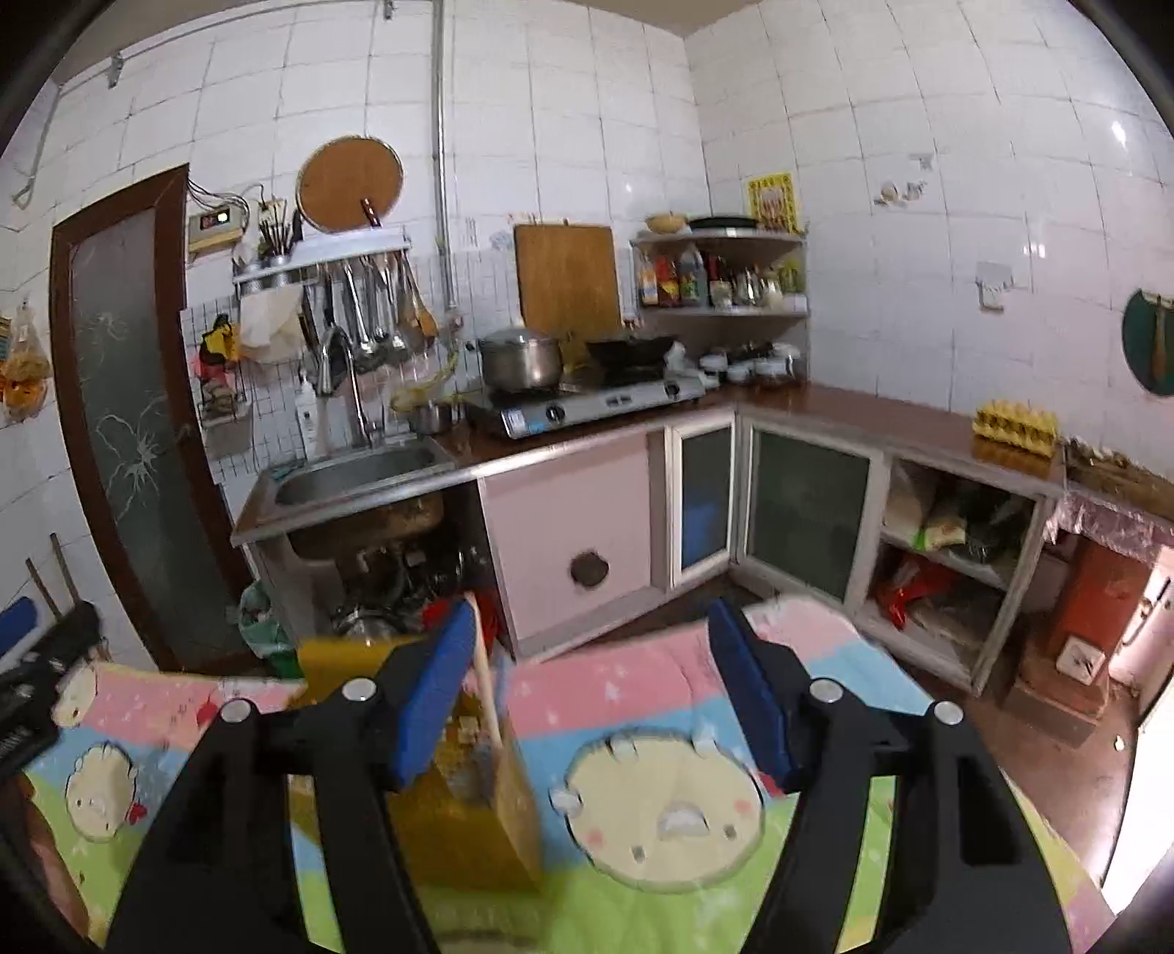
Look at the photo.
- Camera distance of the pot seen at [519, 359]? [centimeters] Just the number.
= 123.8
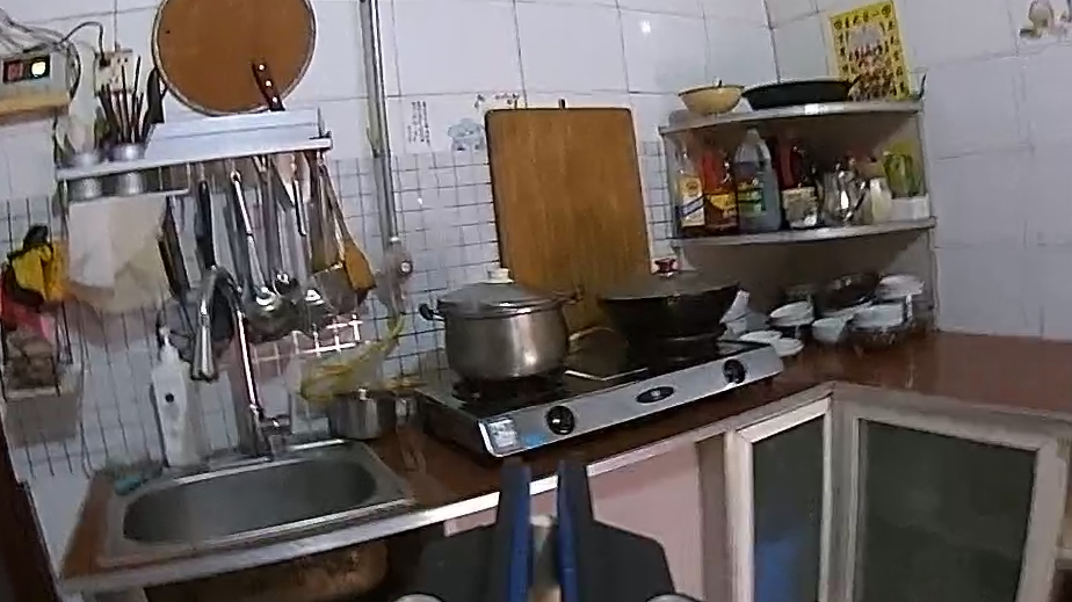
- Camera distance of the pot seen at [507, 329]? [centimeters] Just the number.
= 132.9
